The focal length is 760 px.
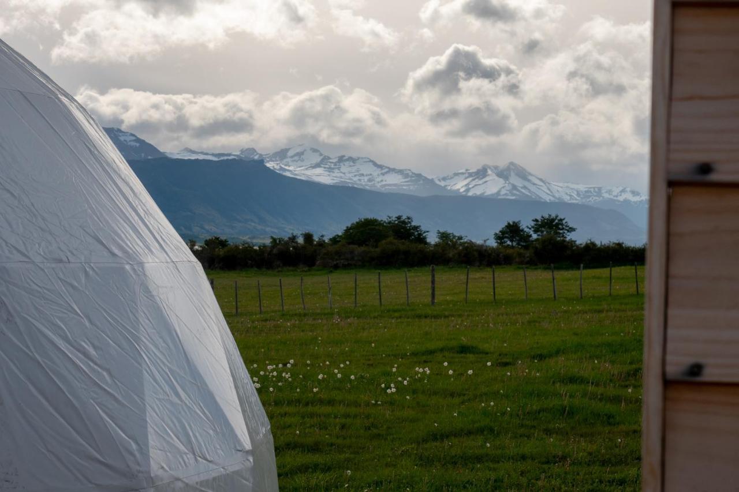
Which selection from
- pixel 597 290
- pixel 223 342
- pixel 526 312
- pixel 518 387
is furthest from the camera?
pixel 597 290

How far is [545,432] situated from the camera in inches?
407

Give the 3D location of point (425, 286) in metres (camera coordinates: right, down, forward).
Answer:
(3.21, 2.36, 43.56)

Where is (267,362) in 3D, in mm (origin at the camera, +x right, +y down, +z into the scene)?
(-2146, 2457, 15930)

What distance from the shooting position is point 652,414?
1.53 m

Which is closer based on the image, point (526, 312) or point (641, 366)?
point (641, 366)

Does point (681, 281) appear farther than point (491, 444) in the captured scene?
No

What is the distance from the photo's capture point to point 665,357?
154 cm

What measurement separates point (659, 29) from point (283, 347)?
17.5 metres

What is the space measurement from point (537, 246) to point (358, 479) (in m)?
56.8

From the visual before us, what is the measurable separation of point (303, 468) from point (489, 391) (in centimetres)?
461

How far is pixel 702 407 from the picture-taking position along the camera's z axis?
154 cm

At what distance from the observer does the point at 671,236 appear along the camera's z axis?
60.9 inches

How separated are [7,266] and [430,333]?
16.1 meters

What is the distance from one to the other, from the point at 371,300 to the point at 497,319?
1238 cm

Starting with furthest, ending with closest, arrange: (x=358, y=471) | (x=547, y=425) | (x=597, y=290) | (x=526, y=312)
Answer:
(x=597, y=290), (x=526, y=312), (x=547, y=425), (x=358, y=471)

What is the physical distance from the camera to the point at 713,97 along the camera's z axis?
1.56m

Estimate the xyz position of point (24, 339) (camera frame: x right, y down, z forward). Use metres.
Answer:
(-2.14, 0.58, 4.70)

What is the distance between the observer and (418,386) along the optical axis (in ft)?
43.2

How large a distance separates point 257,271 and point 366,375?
177ft

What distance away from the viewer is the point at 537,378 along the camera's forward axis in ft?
44.2

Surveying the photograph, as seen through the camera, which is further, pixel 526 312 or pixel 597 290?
pixel 597 290

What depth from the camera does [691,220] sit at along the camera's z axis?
1.54 metres
